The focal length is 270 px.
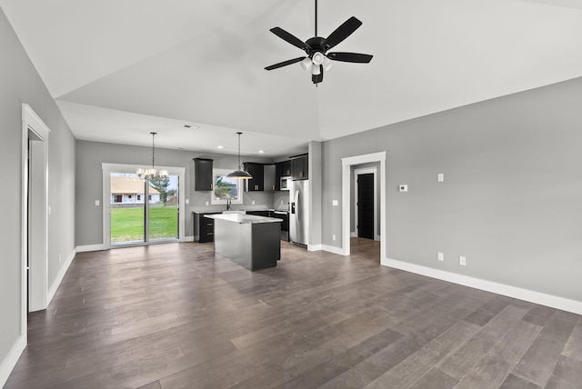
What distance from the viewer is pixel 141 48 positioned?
2984mm

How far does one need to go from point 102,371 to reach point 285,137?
15.9ft

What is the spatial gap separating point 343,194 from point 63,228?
5260 millimetres

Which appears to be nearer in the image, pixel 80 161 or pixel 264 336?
pixel 264 336

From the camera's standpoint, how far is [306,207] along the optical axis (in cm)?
652

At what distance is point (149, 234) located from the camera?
723cm

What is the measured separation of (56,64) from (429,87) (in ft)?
14.7

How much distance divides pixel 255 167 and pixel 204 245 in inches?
119

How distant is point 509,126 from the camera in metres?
3.54

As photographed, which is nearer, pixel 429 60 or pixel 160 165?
pixel 429 60

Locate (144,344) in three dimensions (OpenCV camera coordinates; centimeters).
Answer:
(-131, 134, 240)

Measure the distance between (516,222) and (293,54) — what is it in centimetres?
357

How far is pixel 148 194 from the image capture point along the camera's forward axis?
7254mm

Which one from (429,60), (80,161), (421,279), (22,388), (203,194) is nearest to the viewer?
(22,388)

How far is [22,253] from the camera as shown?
234 cm

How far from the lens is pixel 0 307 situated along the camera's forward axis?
1.91m

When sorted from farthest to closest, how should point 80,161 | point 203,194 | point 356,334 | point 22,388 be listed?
point 203,194
point 80,161
point 356,334
point 22,388

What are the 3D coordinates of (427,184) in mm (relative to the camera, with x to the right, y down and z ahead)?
(2246, -157, 4422)

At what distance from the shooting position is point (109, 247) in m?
6.61

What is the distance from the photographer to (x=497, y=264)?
3.66m

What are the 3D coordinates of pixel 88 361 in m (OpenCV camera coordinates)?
(-1.62, 1.34, 2.16)

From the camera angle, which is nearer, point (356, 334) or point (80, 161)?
point (356, 334)

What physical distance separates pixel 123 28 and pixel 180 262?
4004mm
